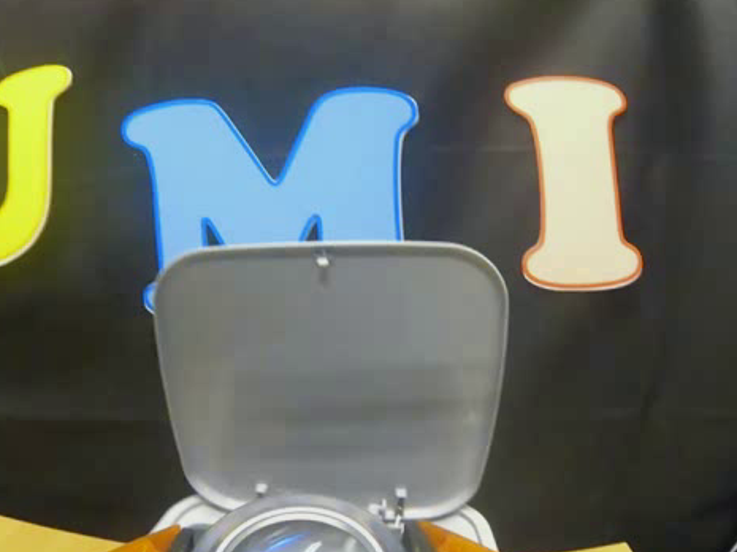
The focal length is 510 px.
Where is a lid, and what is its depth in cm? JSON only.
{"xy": [328, 340], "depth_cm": 27.2}
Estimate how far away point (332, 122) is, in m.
0.526
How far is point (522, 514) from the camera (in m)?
0.603
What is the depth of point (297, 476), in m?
0.303
